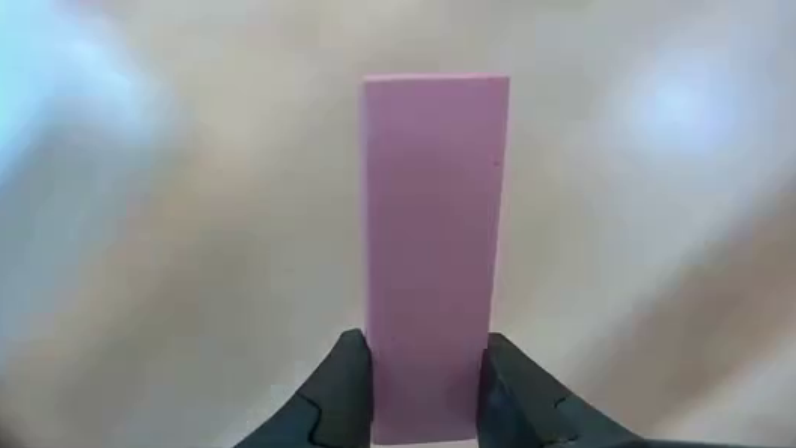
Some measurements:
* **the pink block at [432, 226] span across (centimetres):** 2
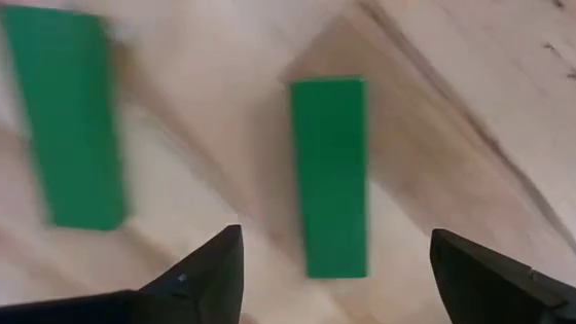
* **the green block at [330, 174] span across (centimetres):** 3
